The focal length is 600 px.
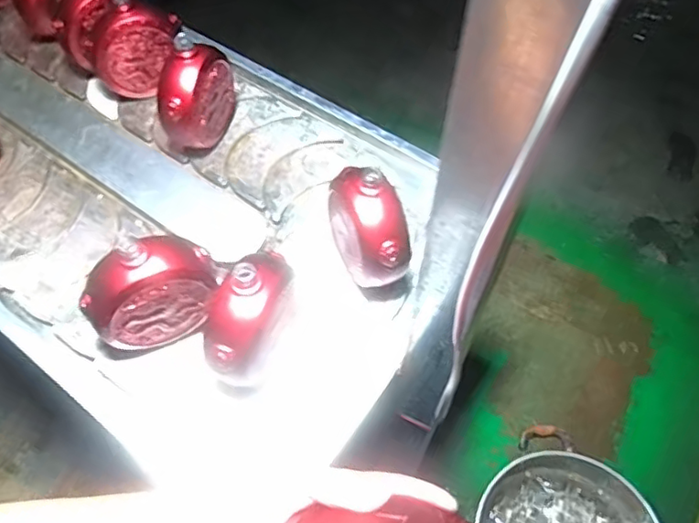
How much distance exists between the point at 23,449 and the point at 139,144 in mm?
864

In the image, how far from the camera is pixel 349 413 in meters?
0.67

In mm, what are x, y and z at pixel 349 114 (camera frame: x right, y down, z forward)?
(-1, -222, 899)

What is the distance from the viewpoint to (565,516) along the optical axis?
1.13m

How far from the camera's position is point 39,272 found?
0.75 metres

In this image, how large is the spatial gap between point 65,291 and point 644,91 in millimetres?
1797

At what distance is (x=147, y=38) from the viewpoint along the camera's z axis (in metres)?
0.85

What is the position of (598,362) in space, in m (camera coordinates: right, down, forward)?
(0.594, 0.241, 1.419)

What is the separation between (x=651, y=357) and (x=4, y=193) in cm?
138.0

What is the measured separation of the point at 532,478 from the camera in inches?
45.33

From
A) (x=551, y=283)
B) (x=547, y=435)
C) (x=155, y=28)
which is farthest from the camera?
(x=551, y=283)

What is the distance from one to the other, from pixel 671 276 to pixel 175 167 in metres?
1.30

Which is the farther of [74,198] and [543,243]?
[543,243]

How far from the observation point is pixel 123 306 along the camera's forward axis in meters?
0.60

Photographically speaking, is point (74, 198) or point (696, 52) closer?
point (74, 198)

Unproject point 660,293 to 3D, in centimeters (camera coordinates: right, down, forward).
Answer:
(79.2, 8.3, 151.8)

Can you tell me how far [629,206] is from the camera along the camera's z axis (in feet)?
5.41

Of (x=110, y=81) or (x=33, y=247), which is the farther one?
(x=110, y=81)

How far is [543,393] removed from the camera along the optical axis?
1.38 meters

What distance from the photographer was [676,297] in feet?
4.95

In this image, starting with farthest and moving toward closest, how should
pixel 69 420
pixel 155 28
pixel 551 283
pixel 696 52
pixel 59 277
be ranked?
1. pixel 696 52
2. pixel 551 283
3. pixel 69 420
4. pixel 155 28
5. pixel 59 277

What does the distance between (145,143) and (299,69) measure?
1259mm

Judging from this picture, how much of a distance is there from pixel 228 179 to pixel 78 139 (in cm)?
23.2
